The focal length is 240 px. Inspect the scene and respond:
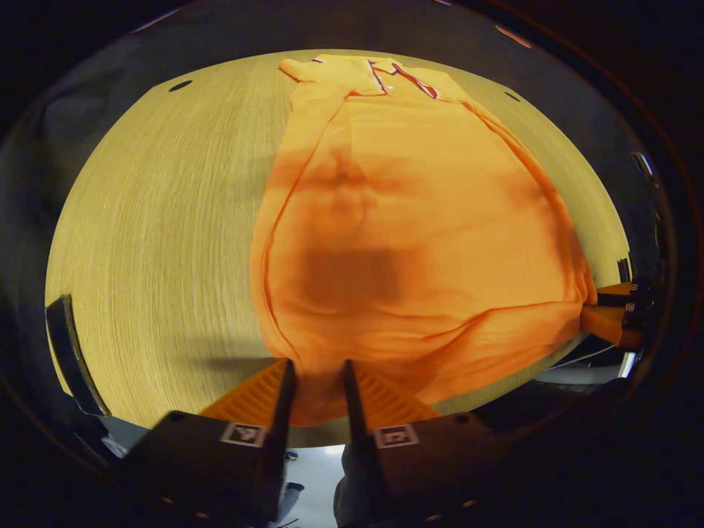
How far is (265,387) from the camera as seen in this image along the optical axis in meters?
0.098

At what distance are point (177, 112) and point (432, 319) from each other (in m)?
0.420

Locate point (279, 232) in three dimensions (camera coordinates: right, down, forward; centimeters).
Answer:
(-5.2, -2.6, 16.1)

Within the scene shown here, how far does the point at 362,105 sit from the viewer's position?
0.212 m

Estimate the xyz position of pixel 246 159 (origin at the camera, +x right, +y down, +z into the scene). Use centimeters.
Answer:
(-9.3, -11.1, 18.0)

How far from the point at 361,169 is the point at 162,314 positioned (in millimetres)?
216

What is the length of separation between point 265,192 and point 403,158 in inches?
5.11

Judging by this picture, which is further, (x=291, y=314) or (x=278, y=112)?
(x=278, y=112)

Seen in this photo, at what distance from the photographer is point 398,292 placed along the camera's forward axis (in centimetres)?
16.1

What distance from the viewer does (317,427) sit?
0.135 m

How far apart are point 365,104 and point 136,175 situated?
0.924 ft

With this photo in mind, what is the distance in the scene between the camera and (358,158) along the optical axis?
190 millimetres

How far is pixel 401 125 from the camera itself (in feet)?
0.699

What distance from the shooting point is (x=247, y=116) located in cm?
19.6

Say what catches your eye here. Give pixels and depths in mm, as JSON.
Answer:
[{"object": "shirt", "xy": [408, 235], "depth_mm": 176}]

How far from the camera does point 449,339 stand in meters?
0.157

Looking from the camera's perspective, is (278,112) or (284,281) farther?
(278,112)
